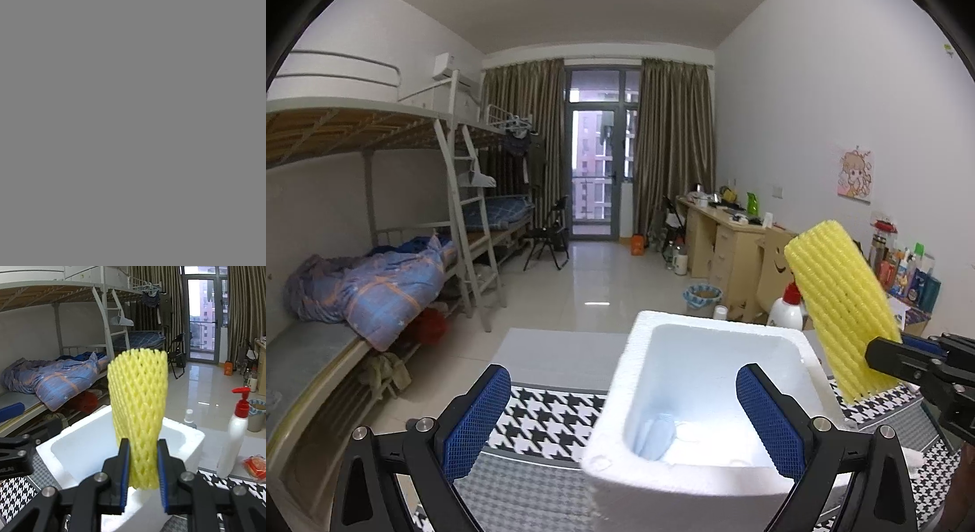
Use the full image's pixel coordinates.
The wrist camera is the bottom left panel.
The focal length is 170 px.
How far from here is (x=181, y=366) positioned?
3.291 metres

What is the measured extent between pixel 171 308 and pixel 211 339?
1.108 m

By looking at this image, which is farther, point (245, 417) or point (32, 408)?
point (32, 408)

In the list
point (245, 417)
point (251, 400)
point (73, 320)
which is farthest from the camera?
point (73, 320)

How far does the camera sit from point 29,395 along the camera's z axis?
1.513 meters

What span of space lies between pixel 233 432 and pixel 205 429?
207 millimetres

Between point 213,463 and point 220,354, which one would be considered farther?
point 220,354

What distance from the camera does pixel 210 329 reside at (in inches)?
129.96

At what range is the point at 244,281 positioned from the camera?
89.63 inches

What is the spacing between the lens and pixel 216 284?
2755 millimetres

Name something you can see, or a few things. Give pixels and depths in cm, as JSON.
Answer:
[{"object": "upright yellow foam sleeve", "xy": [139, 405], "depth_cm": 12.2}]

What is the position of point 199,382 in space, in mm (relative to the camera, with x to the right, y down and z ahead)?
(1097, -282, 2719)

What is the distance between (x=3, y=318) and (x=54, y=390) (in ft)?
4.574

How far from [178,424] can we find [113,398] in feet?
0.437

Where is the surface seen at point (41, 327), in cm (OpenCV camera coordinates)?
(-131.9, -101.7, 209.1)

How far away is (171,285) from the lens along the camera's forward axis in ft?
10.073

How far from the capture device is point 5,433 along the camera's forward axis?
106.1 centimetres

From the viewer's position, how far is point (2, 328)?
5.182 ft
